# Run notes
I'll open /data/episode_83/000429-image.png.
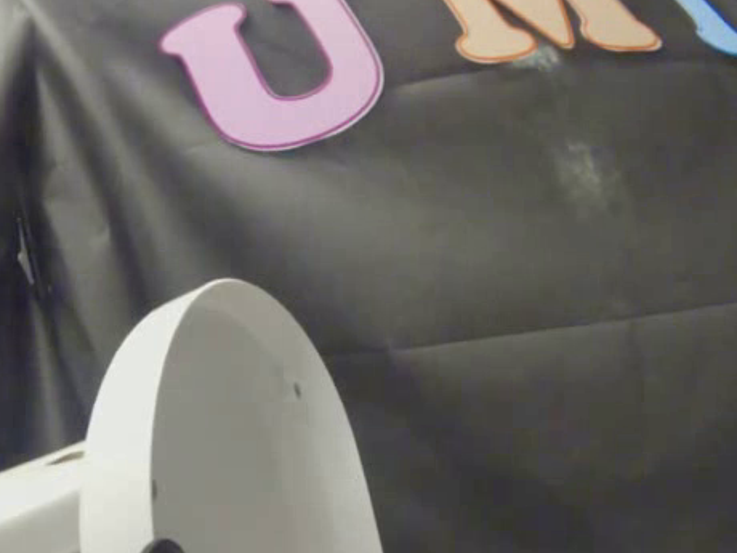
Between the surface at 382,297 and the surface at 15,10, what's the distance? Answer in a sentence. The vector from the surface at 382,297 to the surface at 15,10 has a length of 918 mm.
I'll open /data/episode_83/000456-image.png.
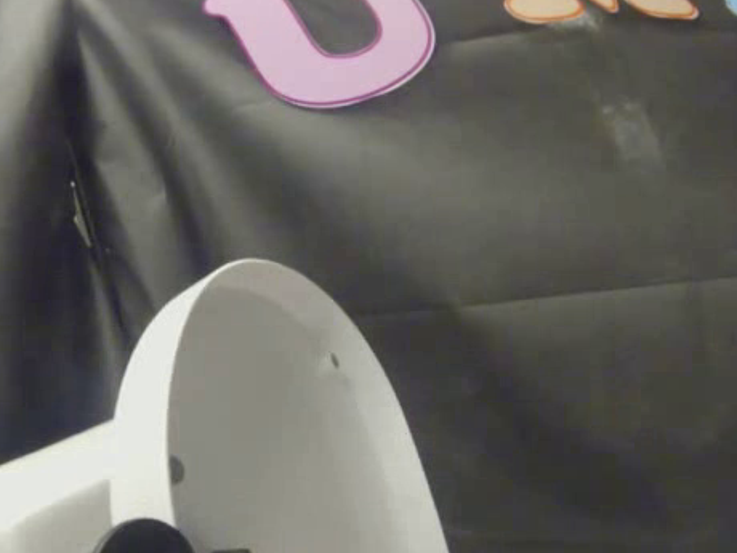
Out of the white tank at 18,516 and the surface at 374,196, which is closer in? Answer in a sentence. Comparing the white tank at 18,516 with the surface at 374,196, the nearer to the camera is the white tank at 18,516.
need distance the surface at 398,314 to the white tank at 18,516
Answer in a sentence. The straight-line distance between the surface at 398,314 and the white tank at 18,516 is 589 mm.
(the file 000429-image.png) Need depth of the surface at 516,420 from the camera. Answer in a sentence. The scene depth at the surface at 516,420 is 630 mm.
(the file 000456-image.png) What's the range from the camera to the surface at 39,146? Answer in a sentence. Seen from the camera, the surface at 39,146 lies at a depth of 596 mm.
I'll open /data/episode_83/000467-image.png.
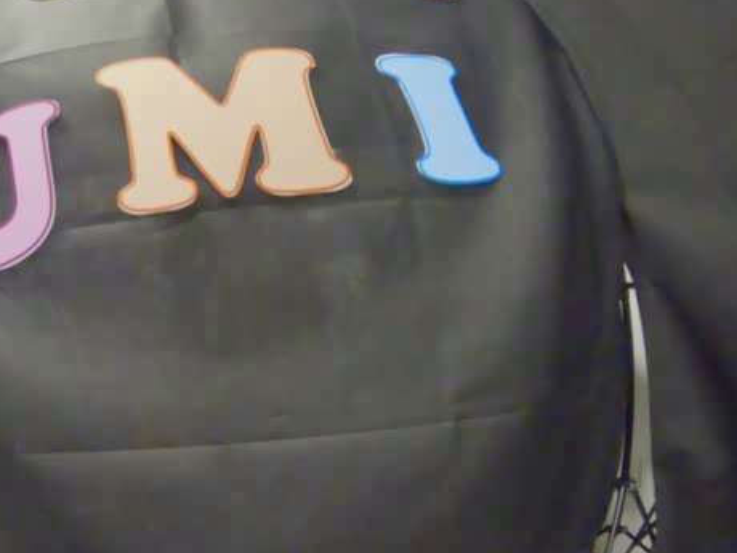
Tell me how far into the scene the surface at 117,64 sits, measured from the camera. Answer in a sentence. Along the camera's viewing axis, the surface at 117,64 is 795 mm out.
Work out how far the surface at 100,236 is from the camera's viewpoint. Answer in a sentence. The z-distance from the camera to the surface at 100,236 is 717 mm.
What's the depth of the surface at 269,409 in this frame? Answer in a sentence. Judging by eye, the surface at 269,409 is 698 mm from the camera.
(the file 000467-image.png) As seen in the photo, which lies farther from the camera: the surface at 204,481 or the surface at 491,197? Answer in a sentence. From the camera's viewpoint, the farther of the surface at 204,481 and the surface at 491,197 is the surface at 491,197.
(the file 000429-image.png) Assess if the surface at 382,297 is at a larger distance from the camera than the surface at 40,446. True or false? true
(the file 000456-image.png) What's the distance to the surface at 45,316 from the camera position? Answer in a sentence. Judging by eye, the surface at 45,316 is 527 mm from the camera.
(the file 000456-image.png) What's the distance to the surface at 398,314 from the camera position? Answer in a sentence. Measured from the camera, the surface at 398,314 is 703 mm away.
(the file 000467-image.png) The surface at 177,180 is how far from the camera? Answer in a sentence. In camera coordinates, the surface at 177,180 has a depth of 761 mm.
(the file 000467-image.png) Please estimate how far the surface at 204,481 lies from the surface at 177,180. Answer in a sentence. The distance from the surface at 204,481 to the surface at 177,180 is 518 mm.
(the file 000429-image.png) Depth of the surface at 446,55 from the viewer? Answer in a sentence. The surface at 446,55 has a depth from the camera of 685 mm.
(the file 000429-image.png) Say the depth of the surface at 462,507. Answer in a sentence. Judging by eye, the surface at 462,507 is 636 mm from the camera.
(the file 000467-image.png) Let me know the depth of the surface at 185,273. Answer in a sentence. The surface at 185,273 is at a depth of 730 mm.
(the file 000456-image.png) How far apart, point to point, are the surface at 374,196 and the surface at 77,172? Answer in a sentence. Measured in 3D, the distance from the surface at 374,196 to the surface at 77,172 is 432 mm.
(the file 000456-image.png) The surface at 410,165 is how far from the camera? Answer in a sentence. The surface at 410,165 is at a depth of 691 mm.
